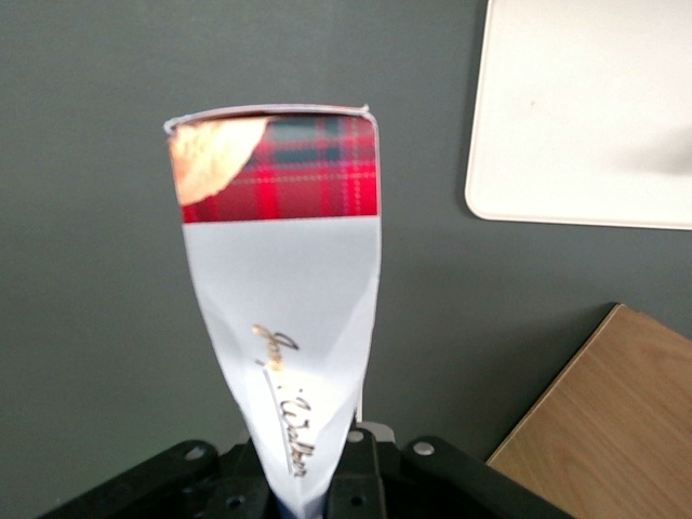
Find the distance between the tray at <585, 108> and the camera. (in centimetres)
48.1 cm
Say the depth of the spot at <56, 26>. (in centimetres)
46.1 cm
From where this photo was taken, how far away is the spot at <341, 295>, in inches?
3.3 in
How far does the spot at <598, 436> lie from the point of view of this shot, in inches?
18.3 in
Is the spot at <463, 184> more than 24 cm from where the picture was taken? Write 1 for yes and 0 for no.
1
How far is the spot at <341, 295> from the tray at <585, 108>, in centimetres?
51.8 cm
